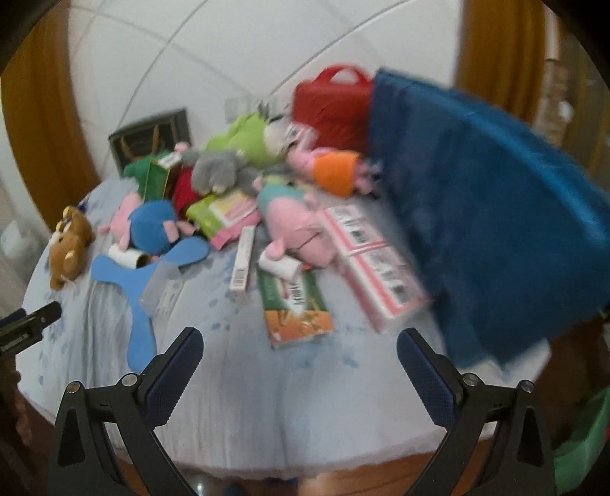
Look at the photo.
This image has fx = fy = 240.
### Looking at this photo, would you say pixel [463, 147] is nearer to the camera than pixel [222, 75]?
yes

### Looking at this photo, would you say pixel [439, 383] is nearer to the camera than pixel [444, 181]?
yes

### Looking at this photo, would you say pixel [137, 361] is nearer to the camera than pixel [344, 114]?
yes

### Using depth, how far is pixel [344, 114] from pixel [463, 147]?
490 millimetres

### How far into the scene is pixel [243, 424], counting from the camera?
227 millimetres

